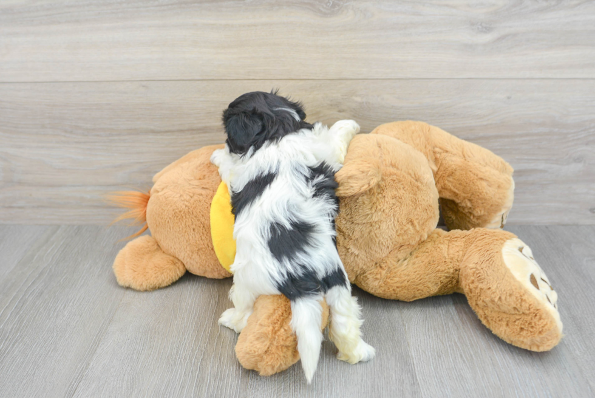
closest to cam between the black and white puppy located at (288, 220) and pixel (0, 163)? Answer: The black and white puppy located at (288, 220)
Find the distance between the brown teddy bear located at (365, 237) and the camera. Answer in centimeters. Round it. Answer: Approximately 67 centimeters
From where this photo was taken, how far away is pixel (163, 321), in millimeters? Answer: Approximately 691 millimeters
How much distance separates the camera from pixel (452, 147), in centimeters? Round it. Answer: Approximately 71 centimeters
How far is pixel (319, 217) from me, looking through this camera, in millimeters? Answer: Approximately 600 millimeters
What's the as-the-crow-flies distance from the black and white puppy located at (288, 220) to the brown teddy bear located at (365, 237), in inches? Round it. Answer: Approximately 5 inches
